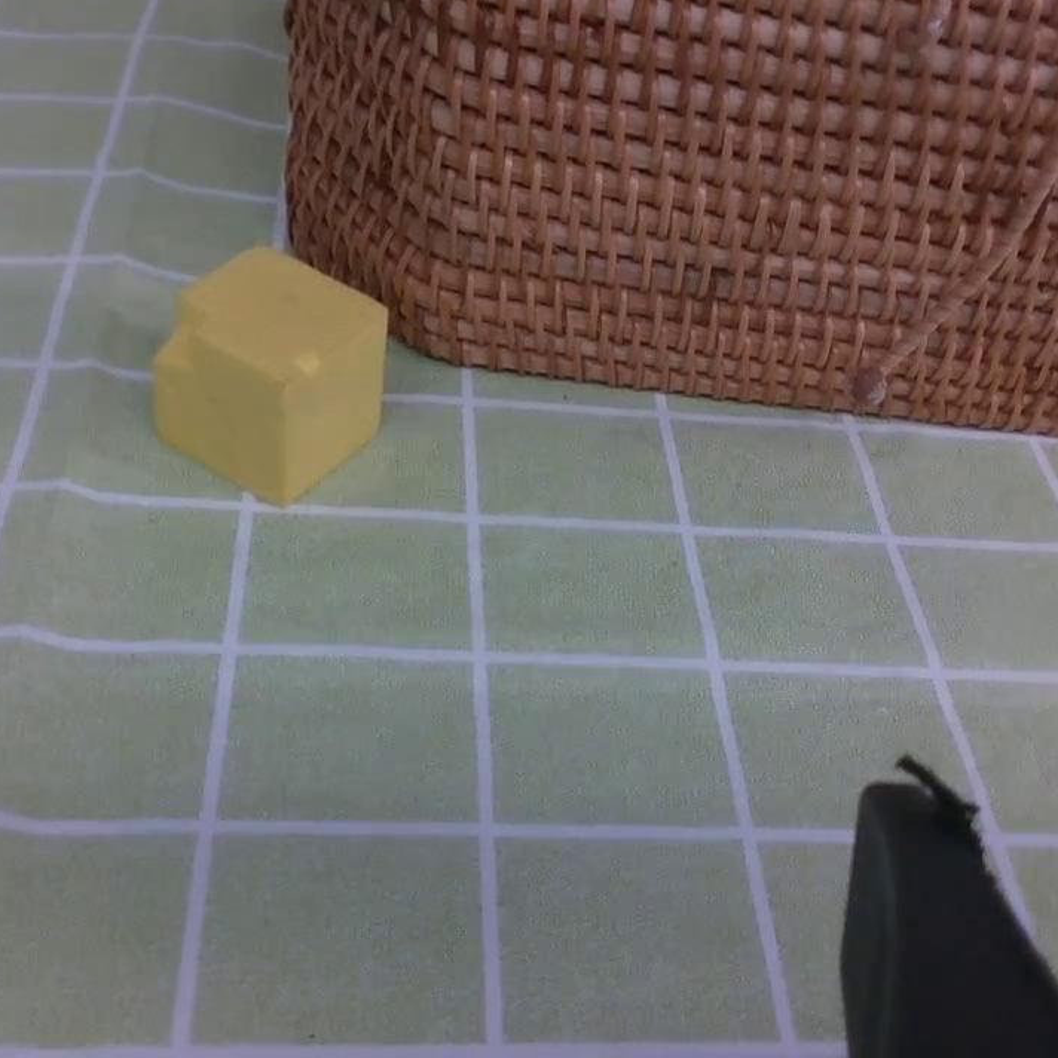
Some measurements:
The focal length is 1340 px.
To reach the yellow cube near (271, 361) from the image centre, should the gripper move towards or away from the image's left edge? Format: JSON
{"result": "towards"}

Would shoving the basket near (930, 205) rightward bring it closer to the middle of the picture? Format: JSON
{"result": "no"}

